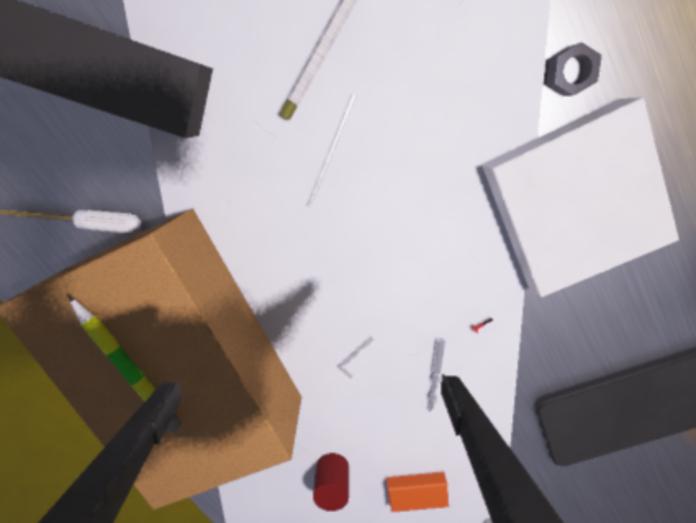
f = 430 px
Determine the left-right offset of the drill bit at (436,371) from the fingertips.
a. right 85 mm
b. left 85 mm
a

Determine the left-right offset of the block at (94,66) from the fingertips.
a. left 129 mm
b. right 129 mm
a

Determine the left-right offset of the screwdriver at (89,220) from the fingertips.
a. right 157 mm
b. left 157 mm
b

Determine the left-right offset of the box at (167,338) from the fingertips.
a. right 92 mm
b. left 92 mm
b

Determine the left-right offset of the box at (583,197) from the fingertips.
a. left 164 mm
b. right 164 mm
b

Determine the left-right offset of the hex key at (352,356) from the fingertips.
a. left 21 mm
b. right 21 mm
b

